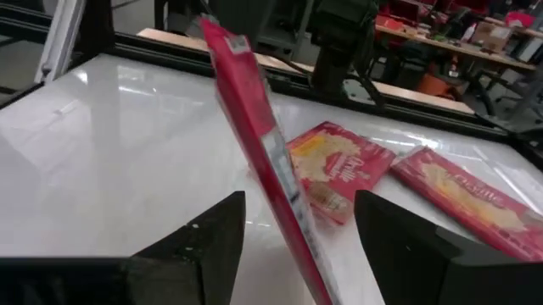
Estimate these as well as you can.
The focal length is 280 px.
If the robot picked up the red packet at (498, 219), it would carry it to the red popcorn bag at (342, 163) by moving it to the left in the frame.
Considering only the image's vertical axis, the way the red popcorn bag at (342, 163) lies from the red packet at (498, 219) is up.
